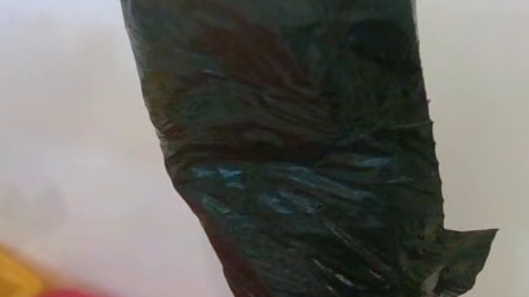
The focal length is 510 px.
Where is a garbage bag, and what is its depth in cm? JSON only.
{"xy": [278, 55], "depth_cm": 7.4}
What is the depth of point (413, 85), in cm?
7.8
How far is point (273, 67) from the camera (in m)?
0.075
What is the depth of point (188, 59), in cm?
7.8
